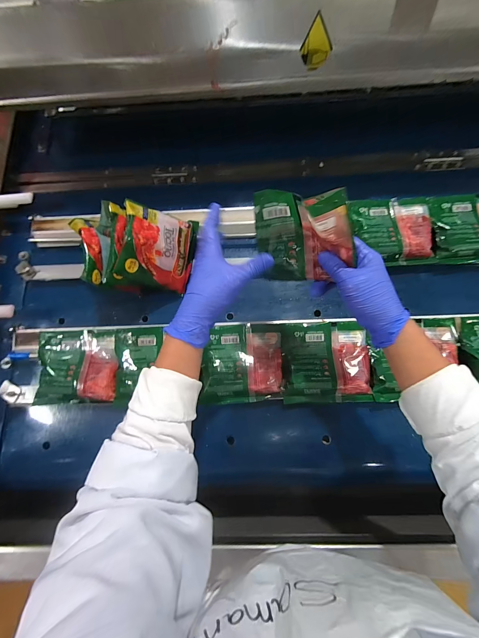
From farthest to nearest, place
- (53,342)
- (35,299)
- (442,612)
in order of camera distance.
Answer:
(35,299) → (53,342) → (442,612)

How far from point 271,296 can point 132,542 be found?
40.1 cm

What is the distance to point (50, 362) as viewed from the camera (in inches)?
18.45

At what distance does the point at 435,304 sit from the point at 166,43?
940 mm

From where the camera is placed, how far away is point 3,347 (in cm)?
51.0

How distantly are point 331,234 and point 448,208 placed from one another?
37.4 cm

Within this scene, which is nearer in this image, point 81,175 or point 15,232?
point 15,232

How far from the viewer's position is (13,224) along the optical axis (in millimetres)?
565

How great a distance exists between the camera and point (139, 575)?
0.196m

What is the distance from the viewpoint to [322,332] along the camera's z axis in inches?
18.34

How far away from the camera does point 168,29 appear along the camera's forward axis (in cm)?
70.5

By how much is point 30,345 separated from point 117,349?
16.1 centimetres

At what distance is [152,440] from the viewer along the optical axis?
0.898 ft

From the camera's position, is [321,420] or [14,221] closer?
[321,420]

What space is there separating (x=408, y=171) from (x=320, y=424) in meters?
0.545

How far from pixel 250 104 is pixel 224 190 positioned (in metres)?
0.194

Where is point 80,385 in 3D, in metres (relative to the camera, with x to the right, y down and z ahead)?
(-0.267, 0.113, 0.457)

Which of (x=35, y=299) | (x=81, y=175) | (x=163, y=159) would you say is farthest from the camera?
(x=163, y=159)

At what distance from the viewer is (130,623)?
16.8cm

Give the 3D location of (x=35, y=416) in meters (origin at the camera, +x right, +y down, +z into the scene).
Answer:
(-0.357, 0.170, 0.474)

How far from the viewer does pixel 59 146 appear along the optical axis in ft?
2.086

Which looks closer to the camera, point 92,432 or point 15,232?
point 92,432

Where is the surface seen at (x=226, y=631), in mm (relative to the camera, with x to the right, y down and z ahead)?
(-9, 210, 182)
